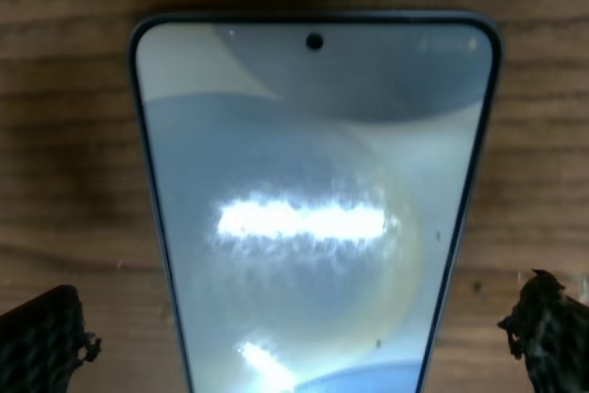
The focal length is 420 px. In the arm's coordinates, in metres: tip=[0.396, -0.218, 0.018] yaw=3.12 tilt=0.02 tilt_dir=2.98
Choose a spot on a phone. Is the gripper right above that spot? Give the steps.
Phone: at (313, 112)
Where the gripper would land: (286, 265)
Offset right in the image ≈ 0.006 m
Offset up in the image ≈ 0.042 m
Image right, in the arm's axes = (cos(yaw), sin(yaw)) = (cos(3.12), sin(3.12)) = (-1.000, 0.022)
Image up, in the arm's axes = (-sin(yaw), cos(yaw)) = (-0.022, -1.000)
Move = offset right · image right + offset up · image up = 0.006 · (-1.000, 0.022) + 0.042 · (-0.022, -1.000) = (-0.007, -0.042) m
Goal = tip + move = (0.396, -0.218) + (-0.007, -0.042) = (0.389, -0.260) m
Distance to move = √((-0.007)² + (-0.042)²) = 0.043 m
Lined up (within 0.02 m)? 0.043 ≥ 0.02, so no
